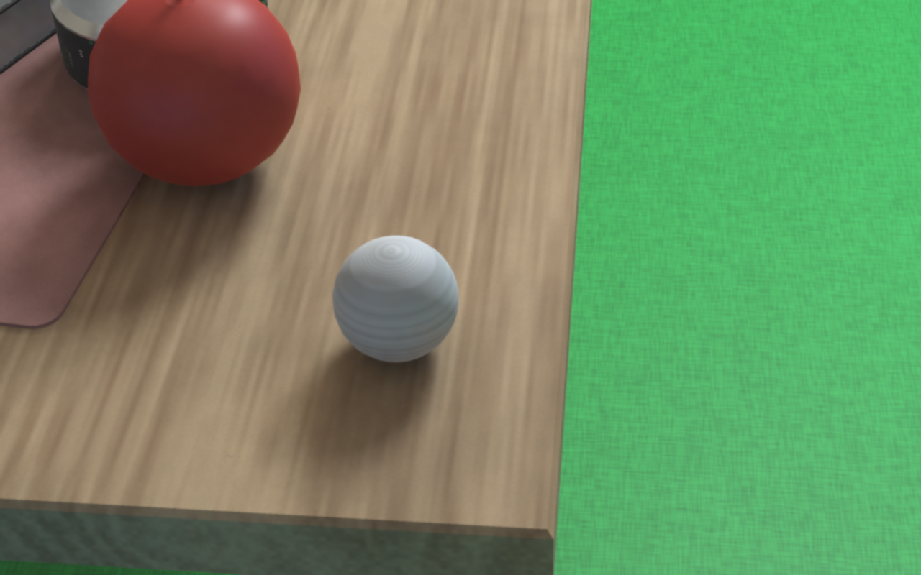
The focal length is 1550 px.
What's the z-distance of the ball @ column 395, row 298 from the camera? I need it in centimetres. A rough figure will do.
=> 47
From this vantage point, how far off is pixel column 123, row 131? I need it in centimetres. A rough figure will do.
=> 53
What's the range from the camera to pixel column 528, row 371? I need it in centimetres. A rough figure will do.
=> 49
What's the depth to pixel column 5, row 261? I need it in centimetres. A rough figure will do.
=> 54
Pixel column 273, row 6 is how far from the camera? I need it in centimetres. A rough figure will do.
=> 67
So is pixel column 99, row 70 further from the camera than 20cm, would you say?
=> Yes
From this vantage point, how far off is pixel column 634, row 189? I need it in centimetres. A rough figure will do.
=> 161
